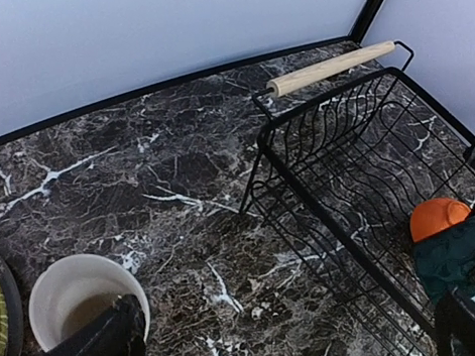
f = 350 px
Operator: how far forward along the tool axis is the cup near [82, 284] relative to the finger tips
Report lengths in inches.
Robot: 4.2 inches.
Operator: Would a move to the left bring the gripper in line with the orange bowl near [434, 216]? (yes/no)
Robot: No.
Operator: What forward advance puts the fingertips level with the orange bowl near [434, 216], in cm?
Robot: 31.2 centimeters.
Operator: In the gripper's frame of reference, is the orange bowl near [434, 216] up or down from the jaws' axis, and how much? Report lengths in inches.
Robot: Down by 8.4 inches.
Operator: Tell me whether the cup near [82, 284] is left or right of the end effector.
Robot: Left.
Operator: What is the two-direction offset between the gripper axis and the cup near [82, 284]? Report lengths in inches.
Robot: Left by 6.9 inches, then down by 5.2 inches.
